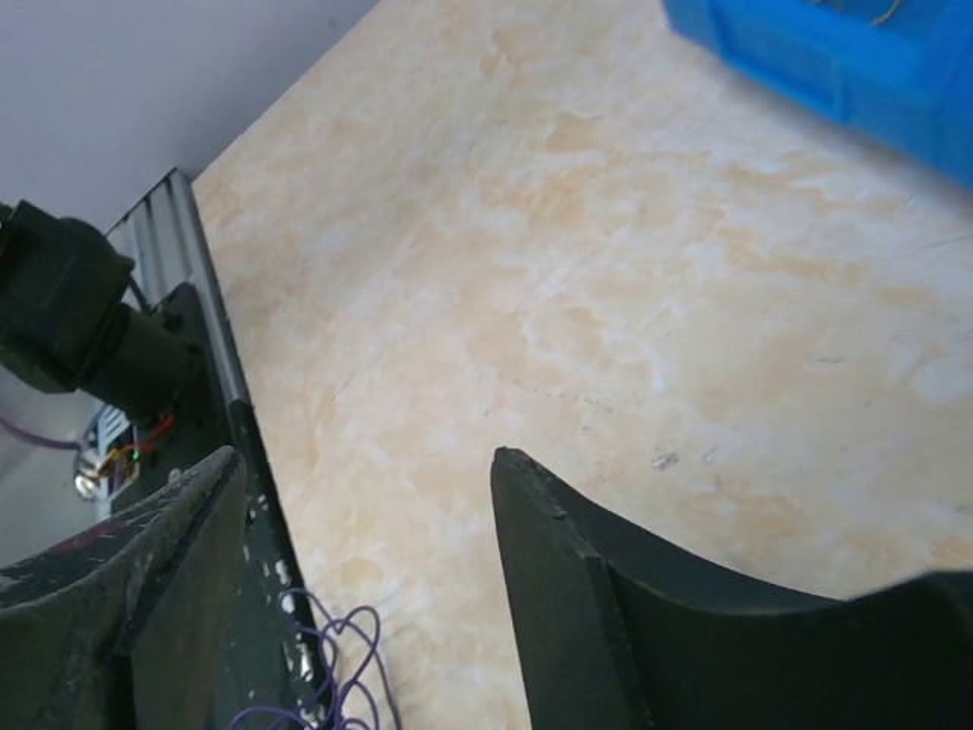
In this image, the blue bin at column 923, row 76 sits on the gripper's right.
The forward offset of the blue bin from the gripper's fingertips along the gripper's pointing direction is 0.111 m.
